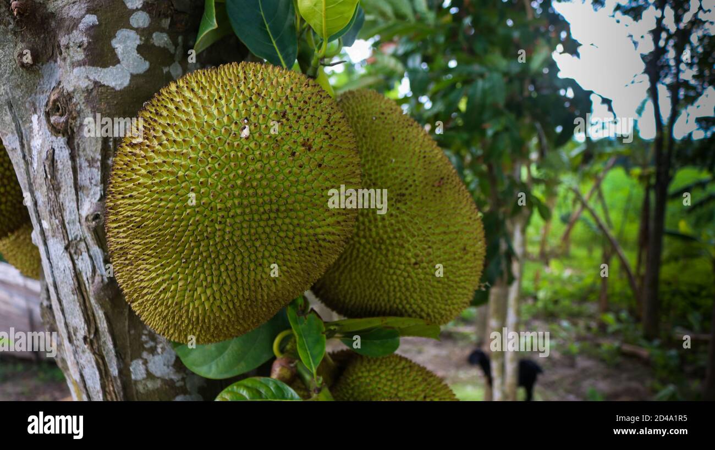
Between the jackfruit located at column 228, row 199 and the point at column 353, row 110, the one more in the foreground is the jackfruit located at column 228, row 199.
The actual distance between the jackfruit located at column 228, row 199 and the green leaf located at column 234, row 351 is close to 193 mm.
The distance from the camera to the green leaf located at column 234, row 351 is 719 mm.
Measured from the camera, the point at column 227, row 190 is 635 mm away.
